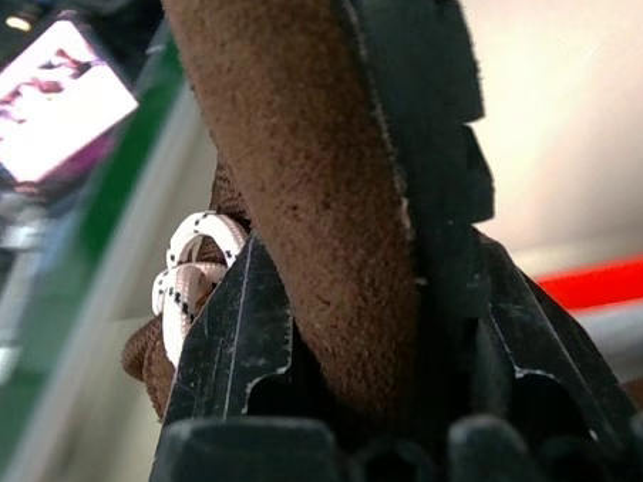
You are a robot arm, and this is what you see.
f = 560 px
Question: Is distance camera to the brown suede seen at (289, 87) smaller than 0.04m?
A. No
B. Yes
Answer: A.

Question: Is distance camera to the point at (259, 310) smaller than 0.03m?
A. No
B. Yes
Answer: A.

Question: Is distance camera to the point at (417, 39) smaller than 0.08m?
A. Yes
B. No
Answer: A.

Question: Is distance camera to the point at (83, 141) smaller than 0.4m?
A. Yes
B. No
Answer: B.

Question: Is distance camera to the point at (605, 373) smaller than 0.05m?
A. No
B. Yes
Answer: A.

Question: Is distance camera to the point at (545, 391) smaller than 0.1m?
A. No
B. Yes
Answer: B.

